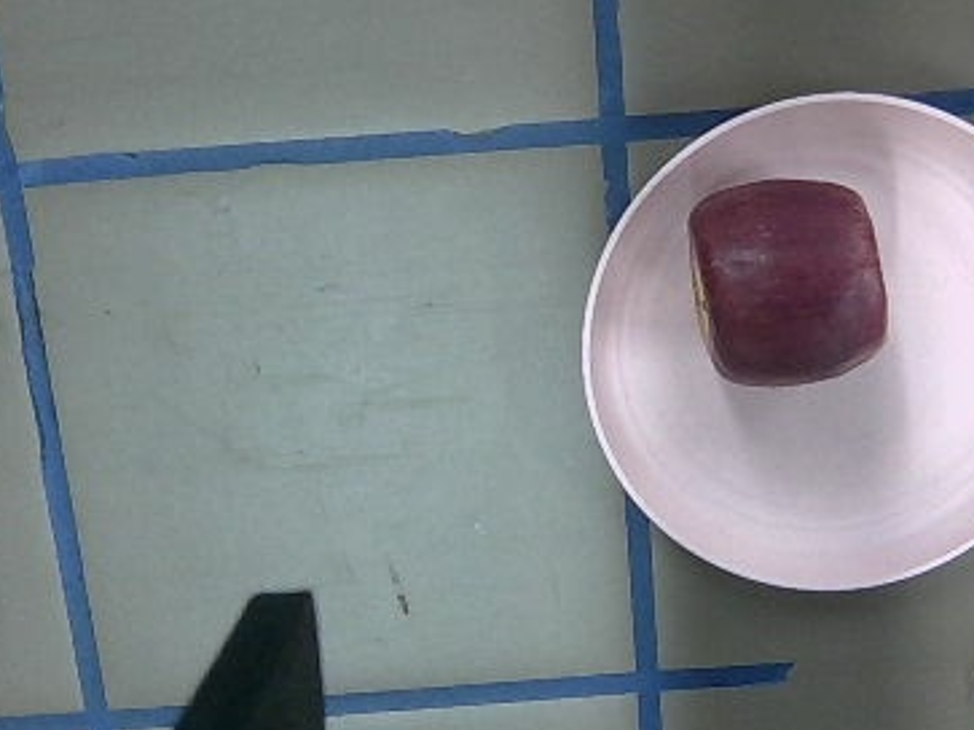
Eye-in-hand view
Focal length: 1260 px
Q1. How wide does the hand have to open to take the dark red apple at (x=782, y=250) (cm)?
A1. Around 6.3 cm across.

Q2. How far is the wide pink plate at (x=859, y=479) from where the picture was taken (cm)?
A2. The depth is 51.7 cm.

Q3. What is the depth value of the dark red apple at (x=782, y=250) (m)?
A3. Approximately 0.425 m.

